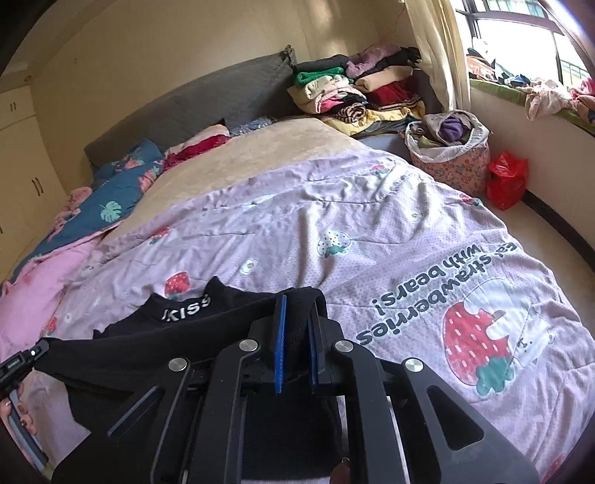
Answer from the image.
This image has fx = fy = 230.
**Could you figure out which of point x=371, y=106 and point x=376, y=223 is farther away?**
point x=371, y=106

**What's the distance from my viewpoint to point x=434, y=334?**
7.8in

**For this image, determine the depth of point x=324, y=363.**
2.7in

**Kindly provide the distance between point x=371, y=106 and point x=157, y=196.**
54.9in

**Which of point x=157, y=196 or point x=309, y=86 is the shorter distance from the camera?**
point x=157, y=196

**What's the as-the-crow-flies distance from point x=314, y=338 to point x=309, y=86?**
62.3in

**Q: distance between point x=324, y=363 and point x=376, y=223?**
12.7in

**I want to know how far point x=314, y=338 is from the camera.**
3.3in

